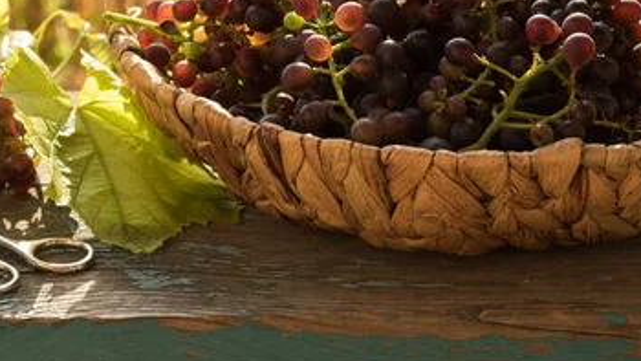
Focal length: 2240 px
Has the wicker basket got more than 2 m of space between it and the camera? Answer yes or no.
No
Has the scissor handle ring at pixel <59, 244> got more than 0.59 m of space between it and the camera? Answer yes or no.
Yes
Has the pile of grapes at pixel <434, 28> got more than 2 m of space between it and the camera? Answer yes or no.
No
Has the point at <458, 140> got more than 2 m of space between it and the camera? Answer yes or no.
No
